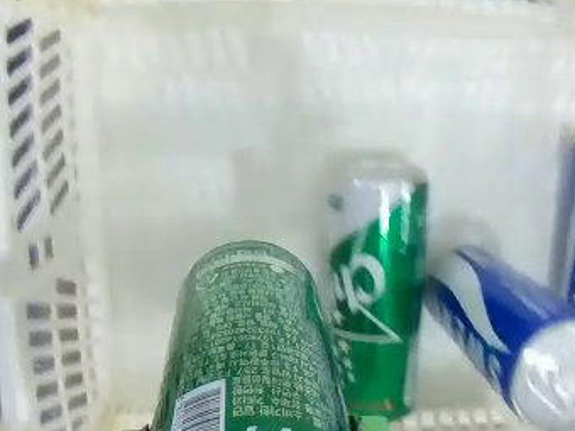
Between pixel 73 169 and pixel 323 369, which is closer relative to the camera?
pixel 323 369

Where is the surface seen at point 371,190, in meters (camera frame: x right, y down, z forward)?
(0.041, -0.013, 0.300)

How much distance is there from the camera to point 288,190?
0.343 m

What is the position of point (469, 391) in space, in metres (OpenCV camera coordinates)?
(0.118, 0.108, 0.366)

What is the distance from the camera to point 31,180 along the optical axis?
0.231 meters

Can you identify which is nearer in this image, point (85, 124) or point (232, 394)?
point (232, 394)

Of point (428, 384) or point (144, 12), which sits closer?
point (144, 12)

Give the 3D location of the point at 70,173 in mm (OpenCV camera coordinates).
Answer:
(-106, -22, 287)

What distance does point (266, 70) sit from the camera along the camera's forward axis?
13.08 inches

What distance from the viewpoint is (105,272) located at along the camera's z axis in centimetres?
33.8

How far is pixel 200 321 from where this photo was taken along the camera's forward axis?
0.531ft

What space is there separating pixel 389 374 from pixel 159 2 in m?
0.235

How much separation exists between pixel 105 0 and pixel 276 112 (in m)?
0.111

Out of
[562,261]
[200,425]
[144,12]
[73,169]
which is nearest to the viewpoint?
[200,425]

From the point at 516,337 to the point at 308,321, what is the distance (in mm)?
116

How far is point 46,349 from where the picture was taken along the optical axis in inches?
9.61

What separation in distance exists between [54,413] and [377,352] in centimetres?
16.5

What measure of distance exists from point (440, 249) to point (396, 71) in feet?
0.346

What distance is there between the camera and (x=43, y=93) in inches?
9.89

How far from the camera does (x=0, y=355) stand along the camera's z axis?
0.638ft

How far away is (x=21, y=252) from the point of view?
219mm

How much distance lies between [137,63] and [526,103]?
0.739ft

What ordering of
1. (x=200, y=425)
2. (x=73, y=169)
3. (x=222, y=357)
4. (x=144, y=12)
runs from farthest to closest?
1. (x=144, y=12)
2. (x=73, y=169)
3. (x=222, y=357)
4. (x=200, y=425)
